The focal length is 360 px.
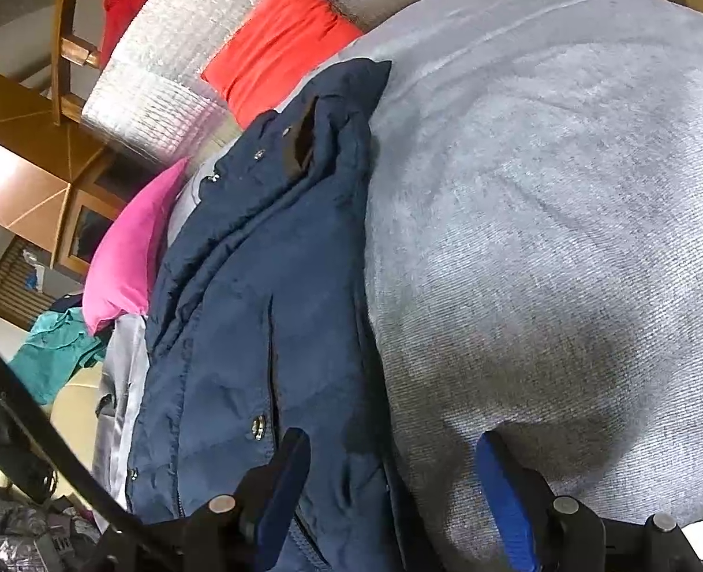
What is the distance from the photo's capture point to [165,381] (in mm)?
351

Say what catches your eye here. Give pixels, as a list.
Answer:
- silver quilted panel (223,32)

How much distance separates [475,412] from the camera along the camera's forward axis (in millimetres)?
115

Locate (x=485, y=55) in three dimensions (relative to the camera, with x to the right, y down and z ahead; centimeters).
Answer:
(9.7, -18.8, 22.3)

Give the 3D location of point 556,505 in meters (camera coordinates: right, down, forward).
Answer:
(0.048, 0.050, 0.061)

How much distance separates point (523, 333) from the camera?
0.113m

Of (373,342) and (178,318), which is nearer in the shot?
(373,342)

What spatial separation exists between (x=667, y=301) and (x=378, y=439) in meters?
0.119

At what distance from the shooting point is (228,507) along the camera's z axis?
0.070m

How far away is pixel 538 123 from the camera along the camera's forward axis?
0.146m

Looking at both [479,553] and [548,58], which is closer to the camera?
[479,553]

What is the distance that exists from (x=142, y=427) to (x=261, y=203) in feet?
1.020

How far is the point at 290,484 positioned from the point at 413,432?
0.191 feet

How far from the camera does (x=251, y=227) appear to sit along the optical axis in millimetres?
303

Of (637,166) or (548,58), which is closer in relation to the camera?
(637,166)

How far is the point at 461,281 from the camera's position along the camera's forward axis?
13.5 centimetres

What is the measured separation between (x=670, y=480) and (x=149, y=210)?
90.6 centimetres

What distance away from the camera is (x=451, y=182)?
6.61 inches
